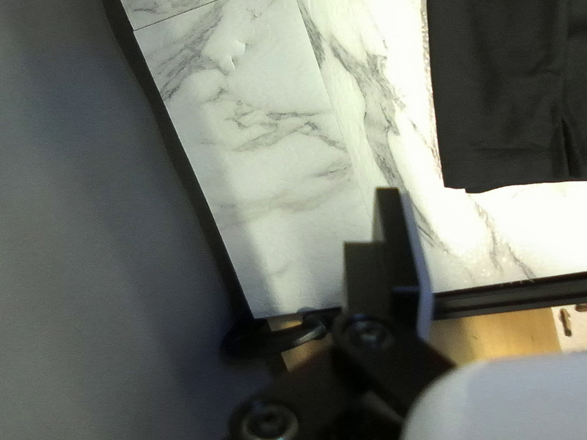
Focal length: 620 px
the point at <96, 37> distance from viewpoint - 57 cm.
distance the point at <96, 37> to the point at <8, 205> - 19 cm.
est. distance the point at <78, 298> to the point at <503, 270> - 36 cm.
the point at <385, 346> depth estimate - 10 cm.
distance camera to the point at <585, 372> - 8 cm.
